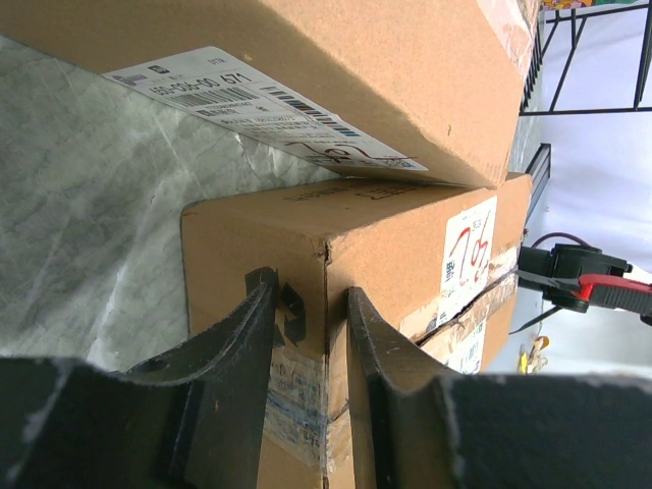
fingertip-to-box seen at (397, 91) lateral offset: Right: 28 mm.
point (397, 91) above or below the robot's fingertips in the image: Above.
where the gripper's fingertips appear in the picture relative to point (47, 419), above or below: Above.
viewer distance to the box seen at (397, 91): 120 mm.
